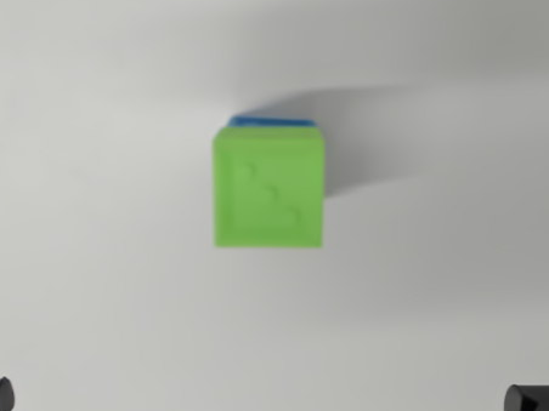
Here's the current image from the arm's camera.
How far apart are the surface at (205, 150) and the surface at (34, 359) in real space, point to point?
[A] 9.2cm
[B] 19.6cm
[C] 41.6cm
B
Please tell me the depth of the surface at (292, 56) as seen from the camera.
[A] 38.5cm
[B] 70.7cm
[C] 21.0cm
A
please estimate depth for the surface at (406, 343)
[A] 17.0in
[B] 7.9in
A
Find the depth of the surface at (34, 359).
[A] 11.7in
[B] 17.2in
B
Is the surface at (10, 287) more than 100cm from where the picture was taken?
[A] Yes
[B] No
B
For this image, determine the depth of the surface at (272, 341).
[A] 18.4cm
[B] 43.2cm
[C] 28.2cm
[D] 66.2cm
B
